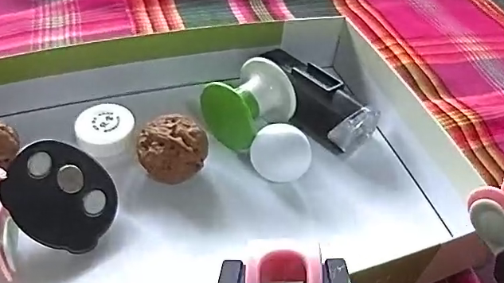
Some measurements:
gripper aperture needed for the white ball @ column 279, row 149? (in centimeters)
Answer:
2.6 cm
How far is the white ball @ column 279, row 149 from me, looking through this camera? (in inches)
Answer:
8.1 in
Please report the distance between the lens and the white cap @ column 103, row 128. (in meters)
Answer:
0.199 m
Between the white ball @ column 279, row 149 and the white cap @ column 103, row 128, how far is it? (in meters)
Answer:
0.076 m
